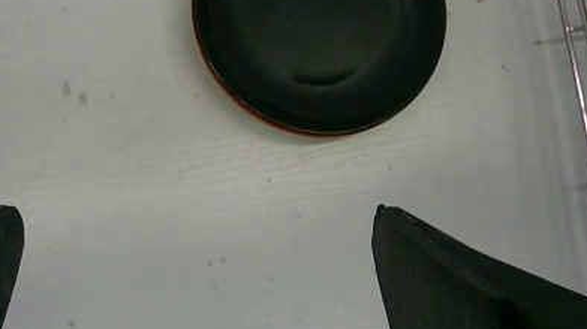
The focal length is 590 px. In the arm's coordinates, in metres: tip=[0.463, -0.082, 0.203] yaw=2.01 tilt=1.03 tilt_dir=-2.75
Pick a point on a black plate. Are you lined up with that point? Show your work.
Black plate: at (319, 5)
Spot straight below the gripper: (184, 228)
Offset right in the image: about 0.080 m
Offset up in the image: about 0.132 m
Image right, in the arm's axes = (cos(yaw), sin(yaw)) = (cos(2.01), sin(2.01)) = (-0.425, 0.905)
Image up, in the arm's axes = (-sin(yaw), cos(yaw)) = (-0.905, -0.425)
Move = offset right * image right + offset up * image up = 0.080 * (-0.425, 0.905) + 0.132 * (-0.905, -0.425) = (-0.153, 0.016) m
New position = tip + move = (0.463, -0.082) + (-0.153, 0.016) = (0.310, -0.066) m
Distance to move = sqrt((-0.153)^2 + 0.016^2) = 0.154 m
Lined up (within 0.02 m)? 0.154 >= 0.02, so no
